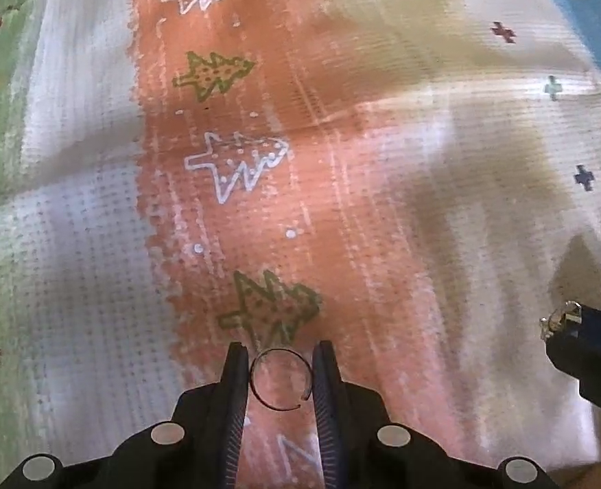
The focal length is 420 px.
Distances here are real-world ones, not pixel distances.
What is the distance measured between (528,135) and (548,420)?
14.9 centimetres

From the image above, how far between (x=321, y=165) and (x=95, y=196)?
99mm

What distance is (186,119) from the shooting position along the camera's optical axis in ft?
0.620

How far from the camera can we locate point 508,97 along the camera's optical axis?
20.7 cm

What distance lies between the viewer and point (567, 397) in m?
0.165

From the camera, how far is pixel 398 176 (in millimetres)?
192

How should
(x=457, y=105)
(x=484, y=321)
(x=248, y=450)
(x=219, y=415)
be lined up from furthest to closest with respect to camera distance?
1. (x=457, y=105)
2. (x=484, y=321)
3. (x=248, y=450)
4. (x=219, y=415)

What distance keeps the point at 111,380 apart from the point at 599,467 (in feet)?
0.782

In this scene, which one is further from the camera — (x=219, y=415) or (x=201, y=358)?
(x=201, y=358)

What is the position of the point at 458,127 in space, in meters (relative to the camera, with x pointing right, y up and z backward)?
(0.081, 0.060, -0.200)

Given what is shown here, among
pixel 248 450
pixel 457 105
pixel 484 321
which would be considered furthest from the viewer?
pixel 457 105

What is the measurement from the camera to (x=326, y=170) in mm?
182

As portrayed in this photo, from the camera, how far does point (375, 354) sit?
0.544 feet

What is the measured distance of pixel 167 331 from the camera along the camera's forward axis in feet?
0.517

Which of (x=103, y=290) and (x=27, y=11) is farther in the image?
(x=27, y=11)

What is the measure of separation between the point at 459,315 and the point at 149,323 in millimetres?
131

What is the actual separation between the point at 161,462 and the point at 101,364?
0.101 meters

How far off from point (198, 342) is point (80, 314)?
0.051 metres

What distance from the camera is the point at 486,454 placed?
0.511 feet

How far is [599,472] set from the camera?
0.151 metres

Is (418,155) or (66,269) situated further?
(418,155)

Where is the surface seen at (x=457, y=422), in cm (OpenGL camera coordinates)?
(6.8, -7.5, -16.0)

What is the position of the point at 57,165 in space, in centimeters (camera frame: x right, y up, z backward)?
(-11.4, 3.8, -17.2)
